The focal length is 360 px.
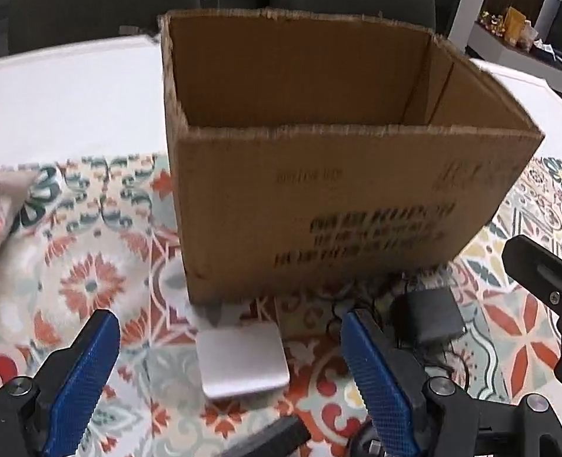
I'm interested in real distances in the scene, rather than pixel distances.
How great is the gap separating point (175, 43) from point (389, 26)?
17.1 centimetres

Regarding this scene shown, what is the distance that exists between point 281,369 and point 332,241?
83 mm

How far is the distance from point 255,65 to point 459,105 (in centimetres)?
17.1

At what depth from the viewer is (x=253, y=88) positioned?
275mm

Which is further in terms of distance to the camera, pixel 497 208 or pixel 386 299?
pixel 386 299

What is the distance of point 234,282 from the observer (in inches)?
8.92

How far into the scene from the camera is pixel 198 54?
23.9 centimetres

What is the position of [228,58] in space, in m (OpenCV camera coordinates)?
(-0.036, -0.127, 0.248)

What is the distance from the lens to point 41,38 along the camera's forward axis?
0.474 meters

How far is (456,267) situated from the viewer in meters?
0.305

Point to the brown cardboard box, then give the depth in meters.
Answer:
(329, 186), 0.170 meters

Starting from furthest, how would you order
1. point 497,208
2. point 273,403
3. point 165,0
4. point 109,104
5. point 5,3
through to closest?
point 5,3 > point 165,0 > point 109,104 > point 497,208 > point 273,403

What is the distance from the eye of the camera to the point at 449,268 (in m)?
0.303

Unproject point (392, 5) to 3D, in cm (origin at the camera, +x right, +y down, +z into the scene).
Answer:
(26.7, -49.1, 67.6)

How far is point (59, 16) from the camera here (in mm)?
466

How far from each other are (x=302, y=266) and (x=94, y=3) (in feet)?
1.906

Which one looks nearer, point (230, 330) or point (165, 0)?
point (230, 330)

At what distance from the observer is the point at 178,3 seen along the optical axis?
51.2cm
